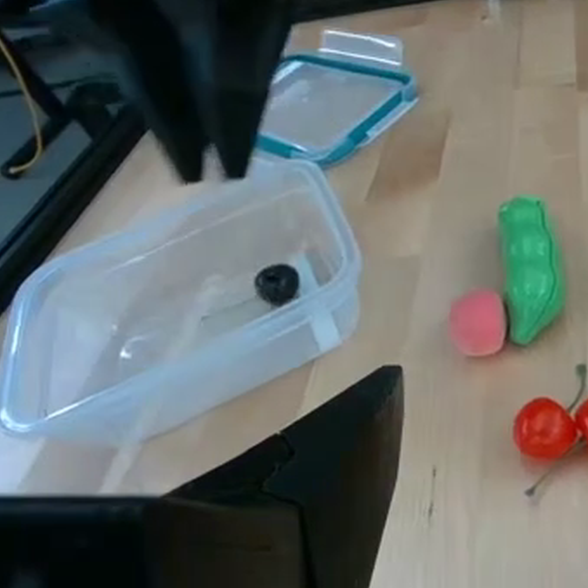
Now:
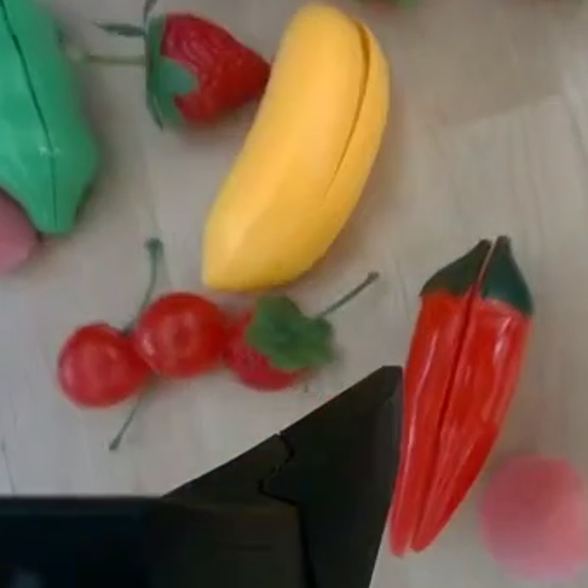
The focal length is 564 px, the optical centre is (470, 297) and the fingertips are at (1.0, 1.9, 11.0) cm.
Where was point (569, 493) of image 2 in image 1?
out of view
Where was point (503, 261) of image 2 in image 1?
out of view
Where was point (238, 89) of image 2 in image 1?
out of view
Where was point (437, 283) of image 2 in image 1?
out of view
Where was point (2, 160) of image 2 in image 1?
[520, 291]
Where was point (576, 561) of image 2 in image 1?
out of view
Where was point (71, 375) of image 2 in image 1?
[530, 426]
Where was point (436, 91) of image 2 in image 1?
out of view
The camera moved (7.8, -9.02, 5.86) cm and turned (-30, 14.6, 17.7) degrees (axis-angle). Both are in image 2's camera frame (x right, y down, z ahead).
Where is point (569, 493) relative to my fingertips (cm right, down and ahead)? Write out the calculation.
Match in image 1: out of view, so can't triangulate
Depth by eye ≈ 14.9 cm
Right of the camera = (x − centre x) × depth / focal length = (569 − 470) × 14.9 / 564 = 2.6 cm
Down from the camera = (y − centre y) × depth / focal length = (493 − 297) × 14.9 / 564 = 5.2 cm
From the fingertips = (right, down, depth) − fingertips = (2.6, 5.2, 14.9) − (1.0, 1.9, 11.0) = (1.6, 3.3, 3.9) cm
Is that point where the fingertips would close? no
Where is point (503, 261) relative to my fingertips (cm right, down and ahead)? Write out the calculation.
Match in image 1: out of view, so can't triangulate
Depth by eye ≈ 14.8 cm
Right of the camera = (x − centre x) × depth / focal length = (503 − 470) × 14.8 / 564 = 0.9 cm
Down from the camera = (y − centre y) × depth / focal length = (261 − 297) × 14.8 / 564 = -0.9 cm
From the fingertips = (right, down, depth) − fingertips = (0.9, -0.9, 14.8) − (1.0, 1.9, 11.0) = (-0.1, -2.8, 3.8) cm
Is that point where the fingertips would close? no
